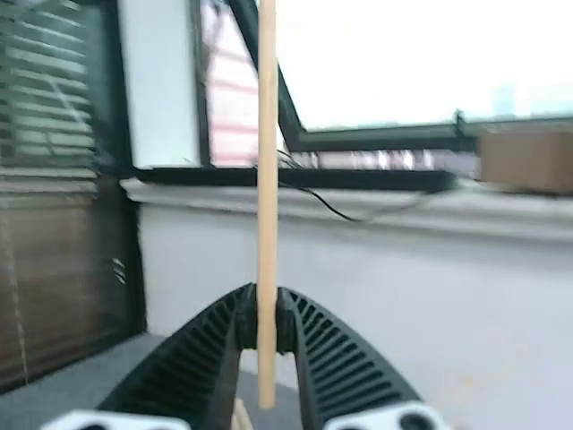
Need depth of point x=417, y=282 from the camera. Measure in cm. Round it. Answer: 44 cm.
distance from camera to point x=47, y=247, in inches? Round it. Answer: 24 in.
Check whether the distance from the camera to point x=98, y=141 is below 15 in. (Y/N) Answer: N.
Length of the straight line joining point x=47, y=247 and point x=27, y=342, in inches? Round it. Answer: 5 in.
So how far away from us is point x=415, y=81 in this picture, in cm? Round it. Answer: 69 cm.
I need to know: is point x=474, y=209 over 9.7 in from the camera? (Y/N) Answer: Y.
